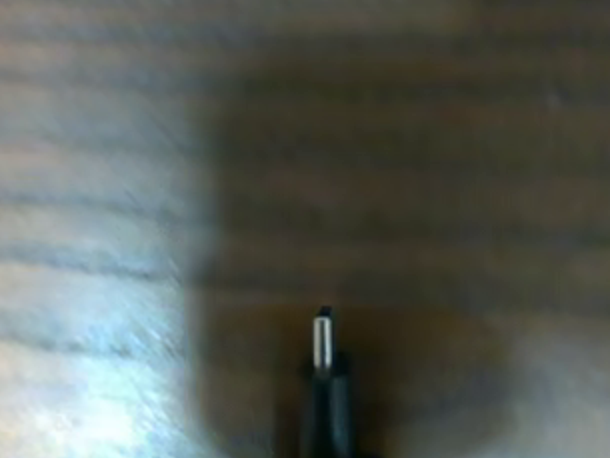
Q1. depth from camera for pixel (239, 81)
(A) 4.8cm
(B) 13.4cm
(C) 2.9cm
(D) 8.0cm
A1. (D) 8.0cm

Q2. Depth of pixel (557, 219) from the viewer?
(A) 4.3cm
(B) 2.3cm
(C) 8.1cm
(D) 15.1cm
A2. (C) 8.1cm

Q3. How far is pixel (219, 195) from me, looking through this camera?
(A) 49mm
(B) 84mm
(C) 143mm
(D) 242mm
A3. (B) 84mm

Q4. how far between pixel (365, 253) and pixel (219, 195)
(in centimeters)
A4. 2.0cm

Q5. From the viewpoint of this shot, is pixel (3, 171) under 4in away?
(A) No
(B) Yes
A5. (B) Yes

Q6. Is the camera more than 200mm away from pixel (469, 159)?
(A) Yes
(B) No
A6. (B) No

